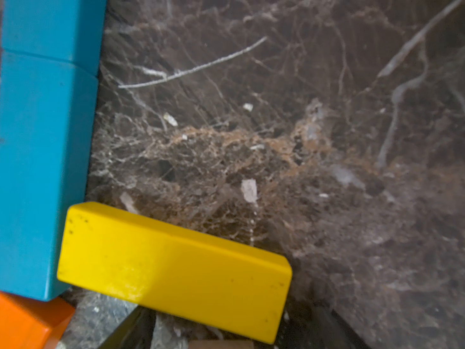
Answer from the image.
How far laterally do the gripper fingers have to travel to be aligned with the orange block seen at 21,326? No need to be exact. left 0.09 m
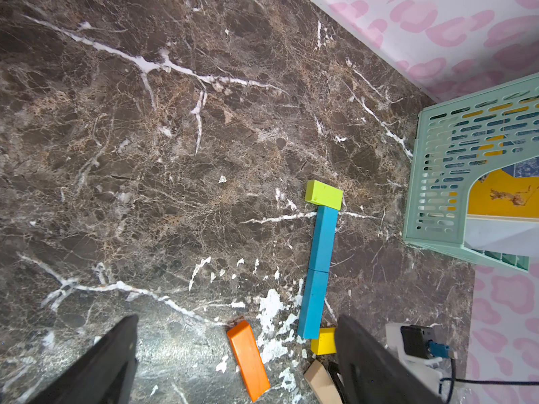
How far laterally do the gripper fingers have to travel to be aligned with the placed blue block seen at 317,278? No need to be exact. right 0.12 m
